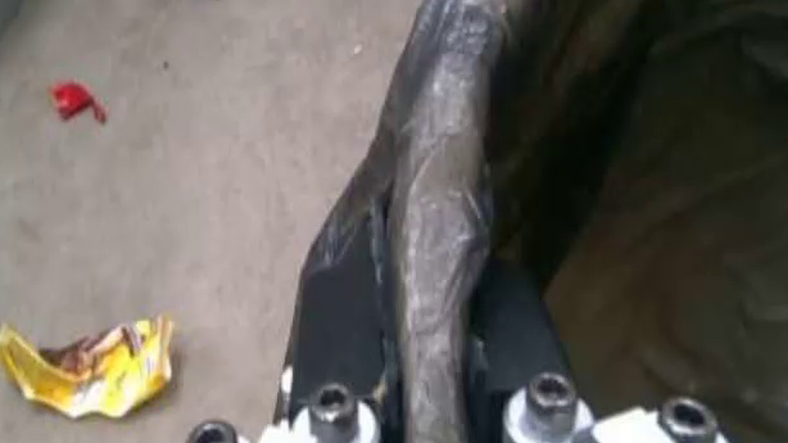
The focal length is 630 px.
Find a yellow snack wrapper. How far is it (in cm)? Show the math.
Pixel: (112, 371)
Opposite edges: (5, 373), (169, 365)
Size in pixels = √((169 - 5)² + (373 - 365)²) = 164 px
Physical size ≈ 17.3 cm
Depth = focal length × physical size / size in pixels = 630 × 17.3 / 164 = 66.5 cm
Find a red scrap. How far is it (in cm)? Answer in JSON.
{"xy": [73, 98], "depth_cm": 100.6}
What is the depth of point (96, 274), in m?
0.780
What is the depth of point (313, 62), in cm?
111.0
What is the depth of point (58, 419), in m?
0.654
